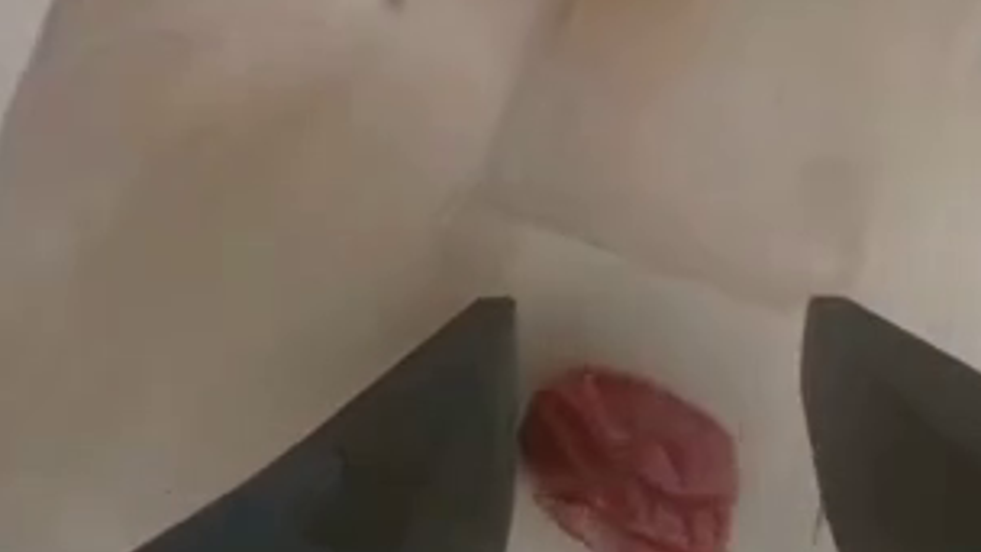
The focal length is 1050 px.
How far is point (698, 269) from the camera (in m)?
0.121
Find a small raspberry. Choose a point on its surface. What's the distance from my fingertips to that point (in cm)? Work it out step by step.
Where the fingertips would meet: pixel (679, 331), depth ~ 10.9 cm
Small raspberry: pixel (634, 476), depth ~ 11.3 cm
Forward = object depth - fingertip depth = 11.3 - 10.9 = 0.4 cm
Right of the fingertips ~ -0.4 cm
Down from the fingertips ~ 1.6 cm
Straight-line distance = sqrt(forward**2 + right**2 + down**2) = sqrt(0.4**2 + (-0.4)**2 + 1.6**2) = 1.7 cm
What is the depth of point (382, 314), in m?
0.111
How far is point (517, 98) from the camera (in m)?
0.115
